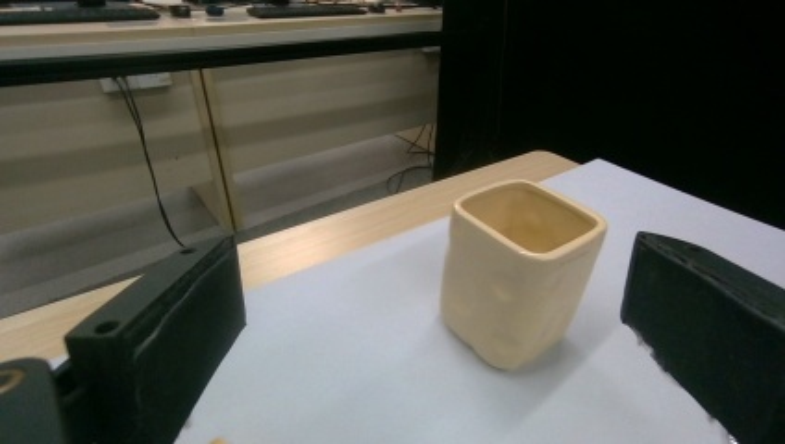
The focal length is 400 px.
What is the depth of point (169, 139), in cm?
126.1
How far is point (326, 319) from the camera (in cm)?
32.9
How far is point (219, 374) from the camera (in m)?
0.28
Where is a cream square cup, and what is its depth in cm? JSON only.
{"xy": [526, 235], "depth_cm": 32.2}
